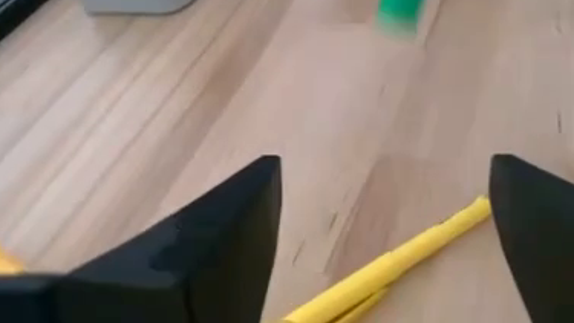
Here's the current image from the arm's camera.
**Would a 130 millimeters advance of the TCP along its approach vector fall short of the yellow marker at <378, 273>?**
no

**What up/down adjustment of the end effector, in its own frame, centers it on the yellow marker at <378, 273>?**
down by 89 millimeters

